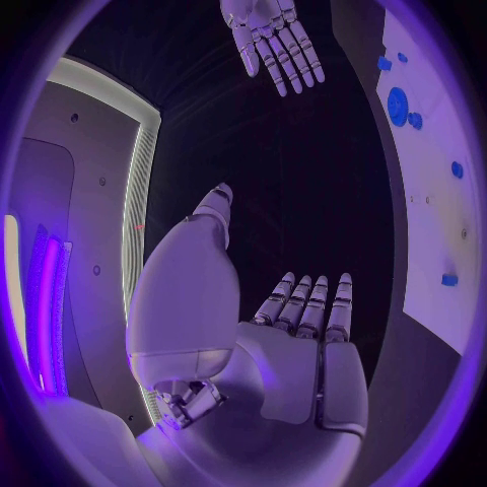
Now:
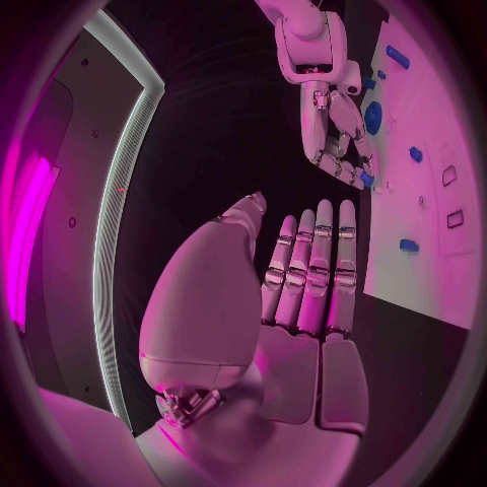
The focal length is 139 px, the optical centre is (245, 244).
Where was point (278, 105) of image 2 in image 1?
[280, 102]
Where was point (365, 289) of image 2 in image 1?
[403, 312]
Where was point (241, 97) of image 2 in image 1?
[240, 105]
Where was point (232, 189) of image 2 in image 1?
[250, 206]
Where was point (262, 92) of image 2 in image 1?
[260, 93]
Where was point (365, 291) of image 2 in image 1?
[405, 311]
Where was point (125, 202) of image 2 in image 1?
[144, 237]
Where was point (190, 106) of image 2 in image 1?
[189, 127]
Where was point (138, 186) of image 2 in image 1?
[154, 220]
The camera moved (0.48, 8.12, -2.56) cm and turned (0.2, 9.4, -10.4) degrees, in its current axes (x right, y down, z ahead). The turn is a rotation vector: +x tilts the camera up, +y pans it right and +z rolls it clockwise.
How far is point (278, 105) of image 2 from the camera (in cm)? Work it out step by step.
In image 1: (280, 102)
Lens distortion: too large to triangulate
Depth ≈ 71.4 cm
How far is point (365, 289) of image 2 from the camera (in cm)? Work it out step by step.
In image 1: (403, 312)
Lens distortion: too large to triangulate
Depth ≈ 21.5 cm
